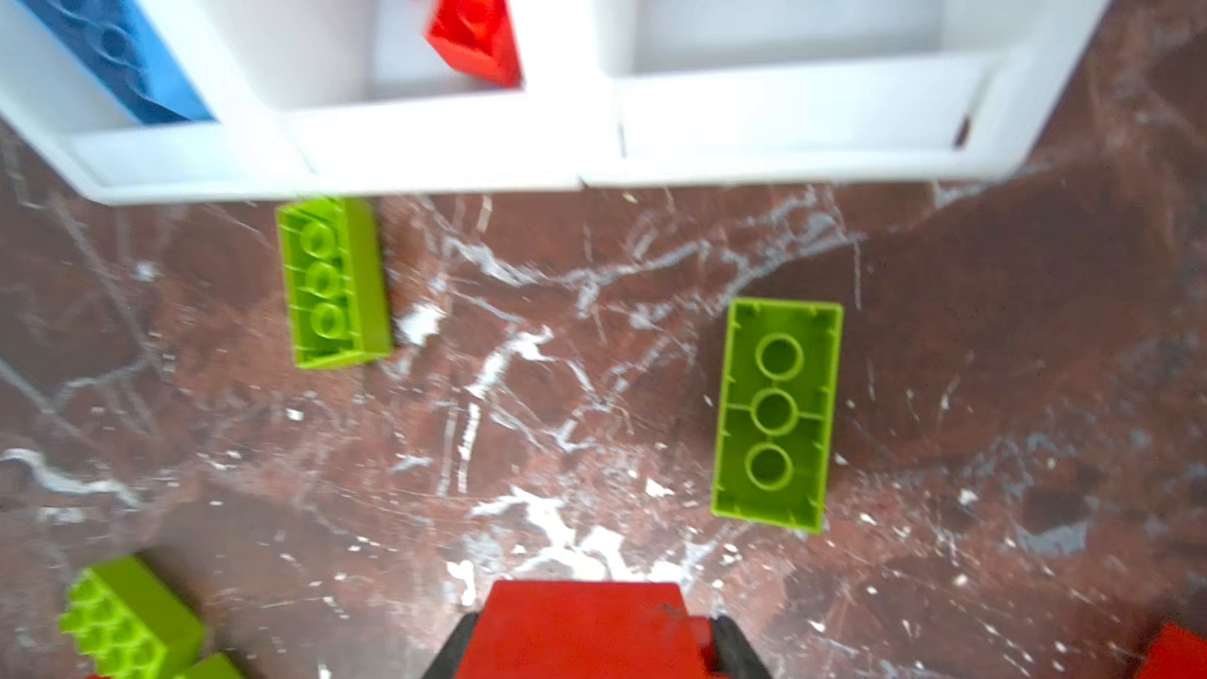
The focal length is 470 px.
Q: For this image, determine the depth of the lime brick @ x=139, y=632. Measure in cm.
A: Roughly 22.3 centimetres from the viewpoint.
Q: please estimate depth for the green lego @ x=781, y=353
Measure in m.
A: 0.148 metres.
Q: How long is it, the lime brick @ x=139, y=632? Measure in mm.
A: Best guess, 69 millimetres.
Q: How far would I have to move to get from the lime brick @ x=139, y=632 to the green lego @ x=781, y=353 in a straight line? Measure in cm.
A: Straight line: 30.8 centimetres.
